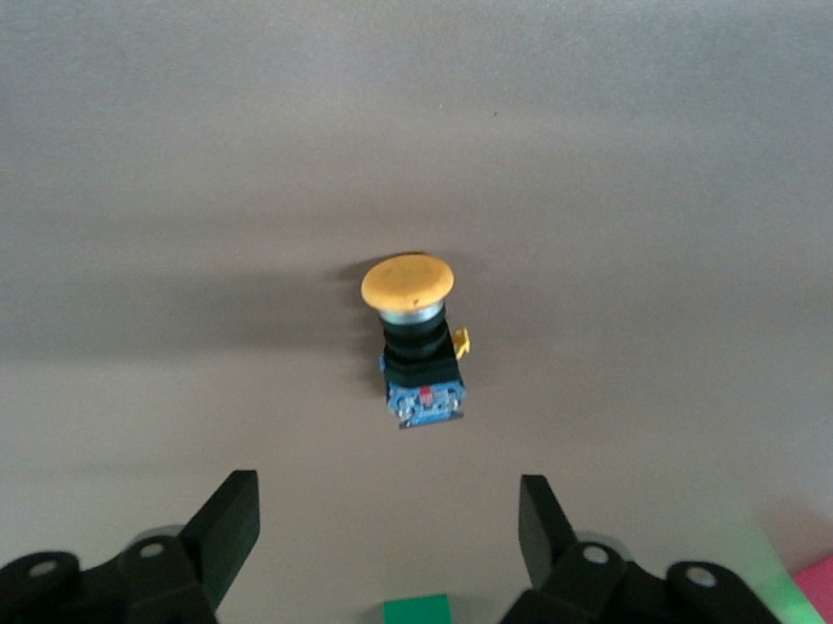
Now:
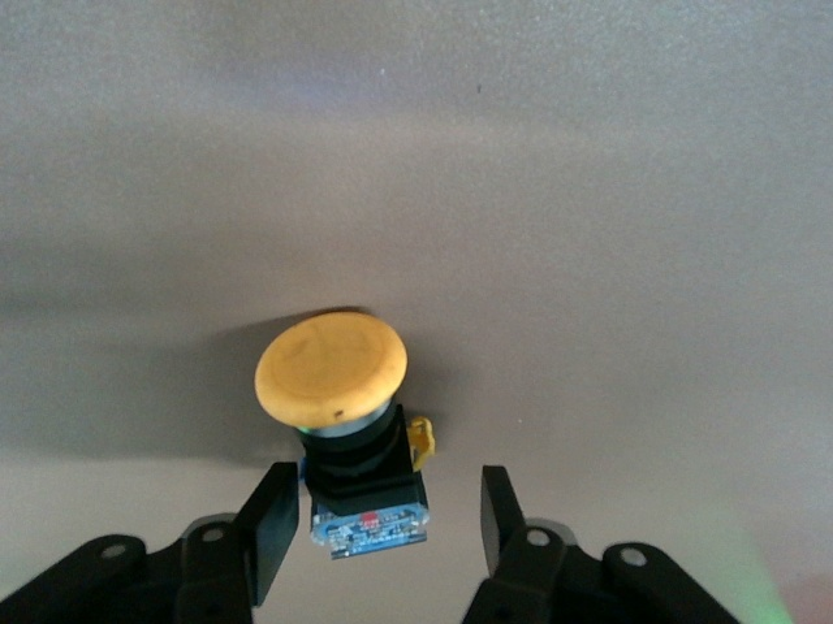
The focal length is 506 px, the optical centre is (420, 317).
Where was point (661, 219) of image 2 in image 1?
[631, 194]
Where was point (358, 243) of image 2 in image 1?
[425, 207]
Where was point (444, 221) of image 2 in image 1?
[482, 193]
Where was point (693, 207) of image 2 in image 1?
[653, 186]
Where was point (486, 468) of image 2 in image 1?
on the gripper
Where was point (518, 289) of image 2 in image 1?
[532, 243]
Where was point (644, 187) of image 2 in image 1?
[618, 172]
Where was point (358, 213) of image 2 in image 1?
[426, 186]
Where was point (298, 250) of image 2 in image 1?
[386, 210]
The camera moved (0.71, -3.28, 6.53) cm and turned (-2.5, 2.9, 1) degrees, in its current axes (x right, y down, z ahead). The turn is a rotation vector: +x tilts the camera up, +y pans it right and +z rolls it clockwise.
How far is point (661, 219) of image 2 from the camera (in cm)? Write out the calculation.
In image 1: (631, 194)
Lens distortion: small
Without the rotation = (631, 194) rotated by (2.5, -2.9, -1) degrees = (601, 170)
Shift in x = 601 - 661 = -60 px
Pixels from centre = 601 - 420 = 181 px
Depth = (focal length * move right - pixels from centre * move ahead) / shift = (506 * 0.71 - 181 * 6.53) / (-60) = (359.26 - 1181.93) / (-60) = -822.67 / (-60) = 13.7 cm
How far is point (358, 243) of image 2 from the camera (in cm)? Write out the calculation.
In image 1: (425, 207)
Lens distortion: small
Without the rotation = (425, 207) rotated by (2.5, -2.9, -1) degrees = (397, 184)
Shift in y = 184 - 243 = -59 px
Pixels from centre = 184 - 317 = -133 px
Depth = (focal length * move down - pixels from centre * move ahead) / shift = (506 * (-3.28) - (-133) * 6.53) / (-59) = (-1659.68 - (-868.49)) / (-59) = -791.19 / (-59) = 13.4 cm
